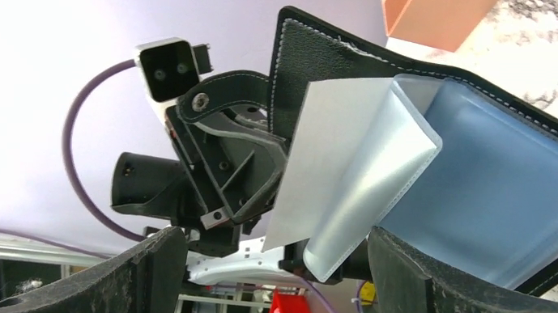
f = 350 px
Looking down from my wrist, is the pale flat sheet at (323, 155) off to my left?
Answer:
No.
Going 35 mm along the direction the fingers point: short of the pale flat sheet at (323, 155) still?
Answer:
No.
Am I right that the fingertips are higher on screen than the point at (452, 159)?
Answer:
No.
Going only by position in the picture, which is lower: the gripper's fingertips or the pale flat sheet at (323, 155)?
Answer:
The gripper's fingertips.
